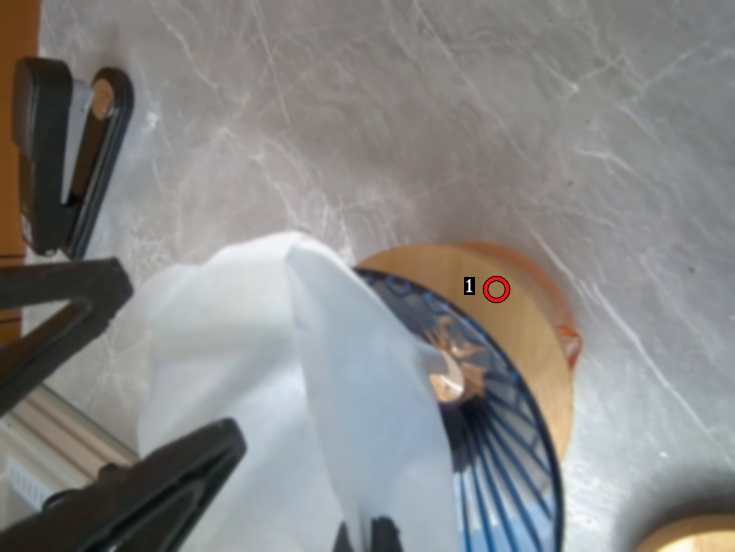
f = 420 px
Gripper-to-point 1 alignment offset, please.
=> 4.1 centimetres right, 3.0 centimetres up
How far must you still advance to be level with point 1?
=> 6.1 centimetres
